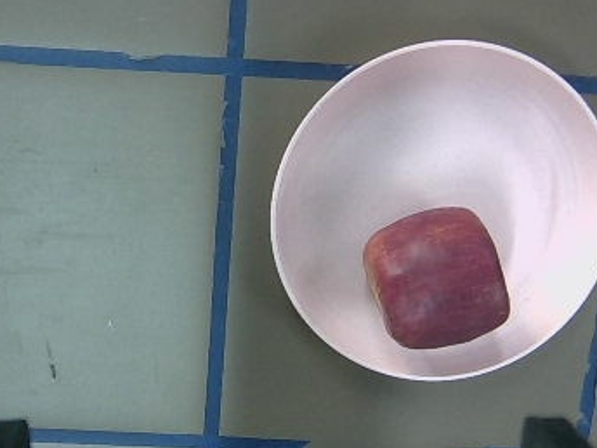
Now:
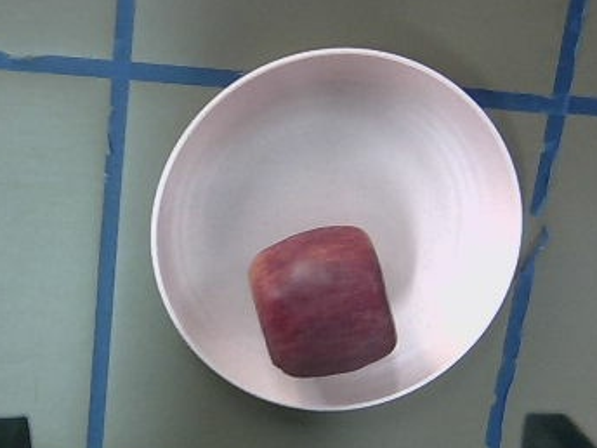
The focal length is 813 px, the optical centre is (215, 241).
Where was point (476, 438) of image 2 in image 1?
[570, 404]
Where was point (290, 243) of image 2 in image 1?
[406, 224]
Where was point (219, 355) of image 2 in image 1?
[334, 331]
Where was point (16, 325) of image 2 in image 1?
[137, 310]
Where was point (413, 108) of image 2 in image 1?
[512, 95]
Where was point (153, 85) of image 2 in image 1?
[265, 81]
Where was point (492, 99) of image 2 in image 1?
[583, 85]
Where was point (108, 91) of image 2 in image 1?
[222, 87]
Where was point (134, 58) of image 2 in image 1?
[246, 55]
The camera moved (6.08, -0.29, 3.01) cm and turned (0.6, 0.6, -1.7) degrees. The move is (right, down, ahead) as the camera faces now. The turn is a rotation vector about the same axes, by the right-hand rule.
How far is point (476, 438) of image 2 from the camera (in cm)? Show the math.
In image 1: (570, 404)
Lens distortion: small
Without the rotation = (570, 404) rotated by (-0.6, -0.6, 1.7) degrees = (556, 422)
Parallax in x = 556 - 476 = 80 px
Pixels from centre = 556 - 215 = 341 px
Depth = (focal length · move right - pixels from centre · move ahead) / parallax = (813 · 6.08 - 341 · 3.01) / 80 = (4943.04 - 1026.41) / 80 = 3916.63 / 80 = 49.0 cm
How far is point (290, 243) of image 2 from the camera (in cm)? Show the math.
In image 1: (406, 224)
Lens distortion: small
Without the rotation = (406, 224) rotated by (-0.6, -0.6, 1.7) degrees = (397, 238)
Parallax in x = 397 - 290 = 107 px
Pixels from centre = 397 - 215 = 182 px
Depth = (focal length · move right - pixels from centre · move ahead) / parallax = (813 · 6.08 - 182 · 3.01) / 107 = (4943.04 - 547.82) / 107 = 4395.22 / 107 = 41.1 cm
